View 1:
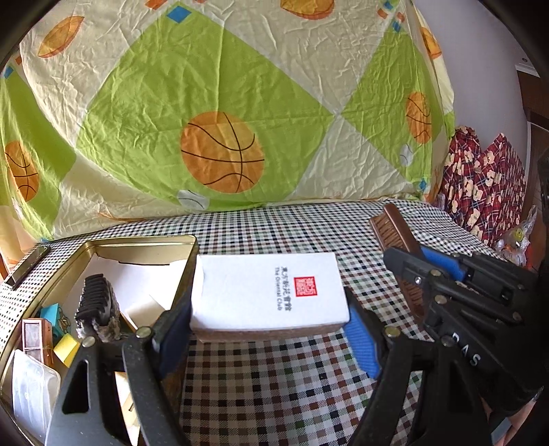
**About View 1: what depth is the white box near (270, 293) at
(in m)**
Roughly 0.10 m from the viewpoint.

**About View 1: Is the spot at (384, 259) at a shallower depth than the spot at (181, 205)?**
Yes

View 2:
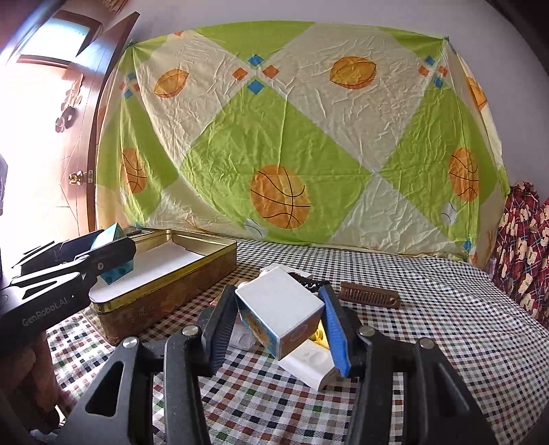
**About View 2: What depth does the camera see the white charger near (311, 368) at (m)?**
Somewhere near 0.14 m.

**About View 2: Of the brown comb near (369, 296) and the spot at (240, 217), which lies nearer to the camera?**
I'd say the brown comb near (369, 296).

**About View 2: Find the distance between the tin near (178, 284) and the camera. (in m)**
The camera is 0.24 m from the tin near (178, 284).

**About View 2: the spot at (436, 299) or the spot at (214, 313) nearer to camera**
The spot at (214, 313) is the nearer one.

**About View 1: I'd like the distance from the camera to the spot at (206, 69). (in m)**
Roughly 0.27 m.

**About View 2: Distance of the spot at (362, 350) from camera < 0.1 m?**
Yes

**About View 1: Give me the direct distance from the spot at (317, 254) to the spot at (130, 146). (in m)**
Just about 0.37 m.

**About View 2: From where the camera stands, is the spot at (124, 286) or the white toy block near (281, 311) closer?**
The white toy block near (281, 311), by the look of it.

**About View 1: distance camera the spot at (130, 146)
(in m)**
Maybe 0.29 m.

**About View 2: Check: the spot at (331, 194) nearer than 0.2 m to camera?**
No

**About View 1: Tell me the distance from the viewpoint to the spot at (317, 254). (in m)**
It's roughly 0.11 m from the lens.

